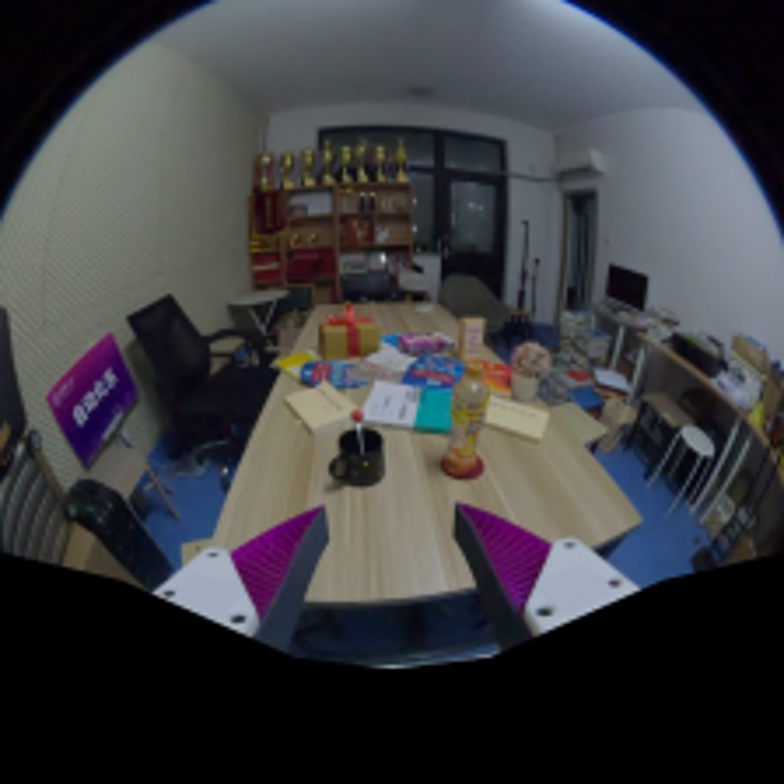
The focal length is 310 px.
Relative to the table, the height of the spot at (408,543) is 0mm.
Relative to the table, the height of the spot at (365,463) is 56mm.
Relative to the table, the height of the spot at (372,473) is 31mm.
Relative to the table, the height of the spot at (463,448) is 70mm.
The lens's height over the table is 426mm.
